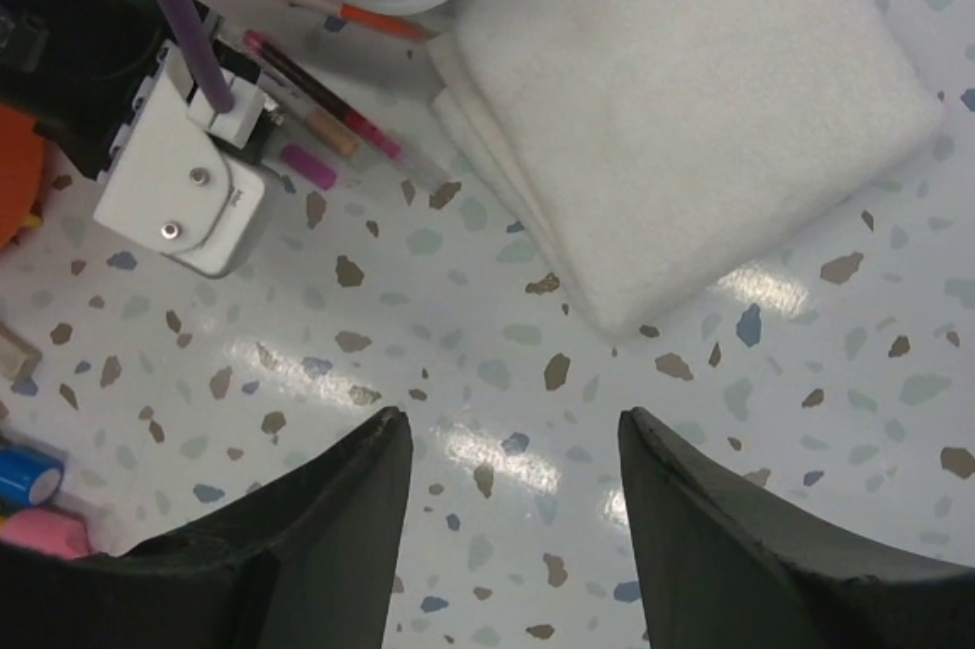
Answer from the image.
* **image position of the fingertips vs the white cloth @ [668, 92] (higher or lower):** lower
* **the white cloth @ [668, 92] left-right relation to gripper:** right
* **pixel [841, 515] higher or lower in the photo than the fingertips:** lower
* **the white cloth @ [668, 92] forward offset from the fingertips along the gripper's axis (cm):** 21
